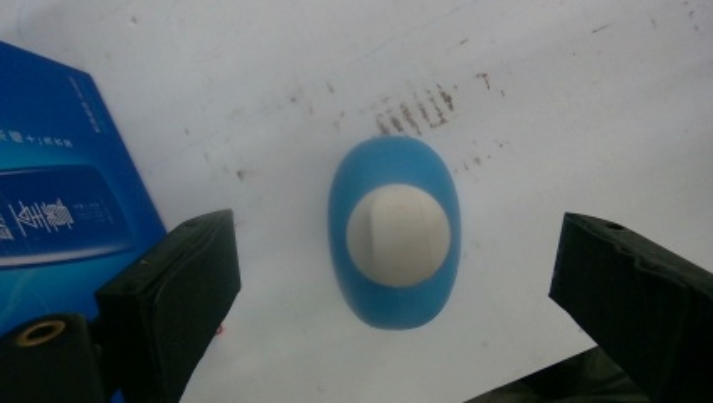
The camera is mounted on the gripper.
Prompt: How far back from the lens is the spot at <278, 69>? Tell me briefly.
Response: 0.301 metres, roughly.

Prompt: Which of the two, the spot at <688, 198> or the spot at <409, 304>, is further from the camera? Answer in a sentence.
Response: It's the spot at <688, 198>.

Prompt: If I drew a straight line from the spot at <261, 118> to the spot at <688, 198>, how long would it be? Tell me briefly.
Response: approx 0.353 metres

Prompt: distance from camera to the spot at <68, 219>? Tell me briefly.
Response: 0.221 metres.

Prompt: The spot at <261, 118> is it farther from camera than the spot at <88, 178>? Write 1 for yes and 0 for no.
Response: 1

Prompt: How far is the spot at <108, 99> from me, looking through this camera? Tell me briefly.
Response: About 0.308 metres.

